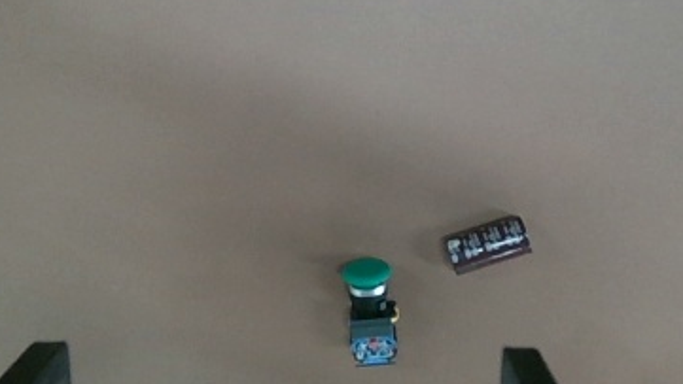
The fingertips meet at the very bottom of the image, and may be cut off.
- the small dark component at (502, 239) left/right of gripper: Right.
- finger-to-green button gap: 413 millimetres.
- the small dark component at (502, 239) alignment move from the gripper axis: 137 millimetres to the right, 92 millimetres down.
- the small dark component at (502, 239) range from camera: 558 millimetres.
